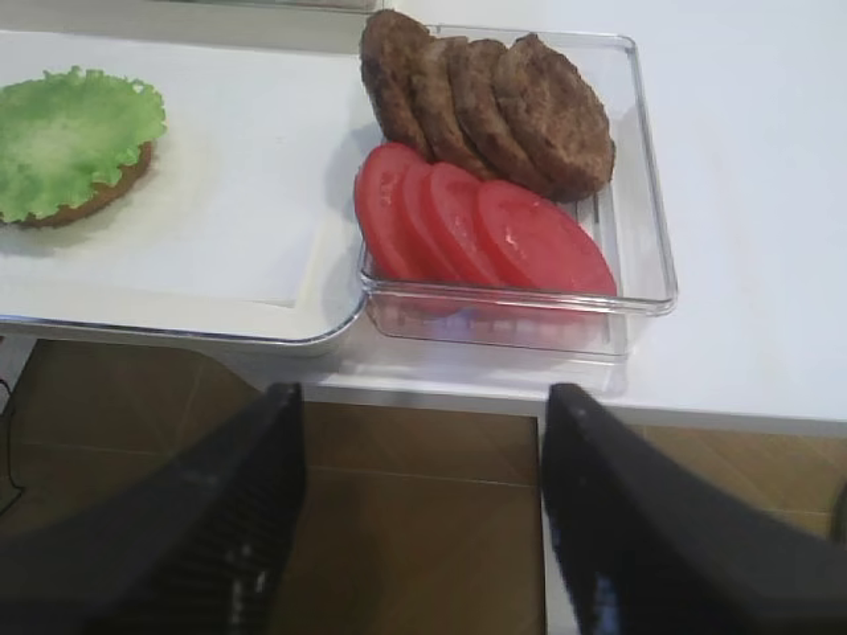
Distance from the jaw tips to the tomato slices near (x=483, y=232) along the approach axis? Approximately 165mm
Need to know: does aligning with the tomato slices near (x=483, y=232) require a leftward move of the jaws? No
